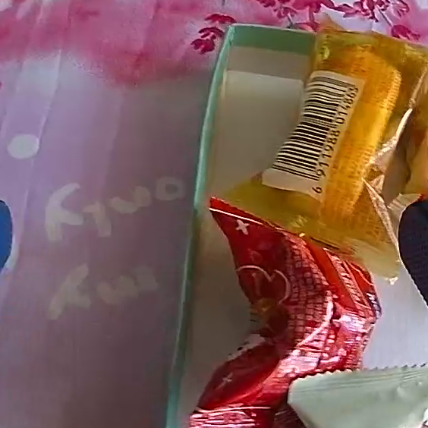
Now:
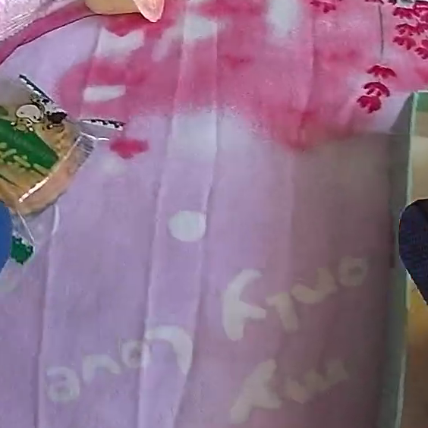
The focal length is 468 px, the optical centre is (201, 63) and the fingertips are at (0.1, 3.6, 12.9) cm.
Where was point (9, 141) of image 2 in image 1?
out of view
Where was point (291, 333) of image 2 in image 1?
[104, 238]
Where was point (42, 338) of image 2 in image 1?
out of view
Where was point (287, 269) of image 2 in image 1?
[105, 183]
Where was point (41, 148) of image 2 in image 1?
out of view
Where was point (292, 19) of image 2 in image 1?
out of view
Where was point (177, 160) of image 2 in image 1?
[22, 95]
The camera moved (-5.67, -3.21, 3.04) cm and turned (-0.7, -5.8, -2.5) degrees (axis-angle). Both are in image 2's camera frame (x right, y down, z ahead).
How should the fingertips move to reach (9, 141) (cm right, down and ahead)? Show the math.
Same point in image 1: out of view, so can't triangulate
Estimated depth ~ 17.9 cm
Right of the camera ~ -7.9 cm
Down from the camera ~ 3.2 cm
From the fingertips = (right, down, depth) - fingertips = (-7.9, 3.2, 17.9) - (0.1, 3.6, 12.9) = (-8.0, -0.4, 5.0) cm
Would closing now pinch that exact spot? no
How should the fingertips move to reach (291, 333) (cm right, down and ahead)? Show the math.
Same point in image 1: (104, 238)
Lens distortion: too large to triangulate
Estimated depth ~ 15.0 cm
Right of the camera ~ 3.3 cm
Down from the camera ~ 10.0 cm
From the fingertips = (right, down, depth) - fingertips = (3.3, 10.0, 15.0) - (0.1, 3.6, 12.9) = (3.2, 6.4, 2.1) cm
Would closing now pinch that exact spot? no
